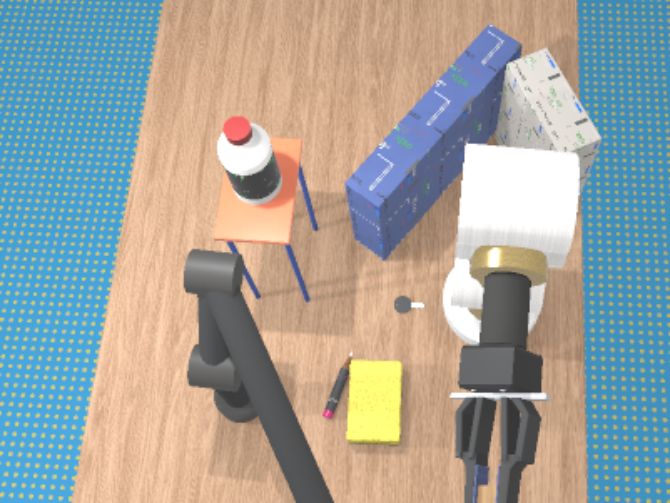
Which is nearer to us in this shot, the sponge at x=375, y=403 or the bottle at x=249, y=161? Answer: The sponge at x=375, y=403 and the bottle at x=249, y=161 differ in depth, and the closer of them is the bottle.
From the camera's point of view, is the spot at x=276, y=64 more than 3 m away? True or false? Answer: false
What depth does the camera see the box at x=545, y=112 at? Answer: The depth of the box at x=545, y=112 is 1.20 m.
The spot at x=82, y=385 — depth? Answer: The range from the camera to the spot at x=82, y=385 is 2.15 m.
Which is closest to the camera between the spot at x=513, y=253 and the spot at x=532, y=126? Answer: Comparing how far the spot at x=513, y=253 and the spot at x=532, y=126 are from the camera, the nearer is the spot at x=513, y=253.
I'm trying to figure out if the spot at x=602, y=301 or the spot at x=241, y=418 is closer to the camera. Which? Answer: Between the spot at x=602, y=301 and the spot at x=241, y=418, the one closer to the camera is the spot at x=241, y=418.
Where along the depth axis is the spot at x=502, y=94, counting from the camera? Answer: The photo places the spot at x=502, y=94 at a depth of 1.33 m.
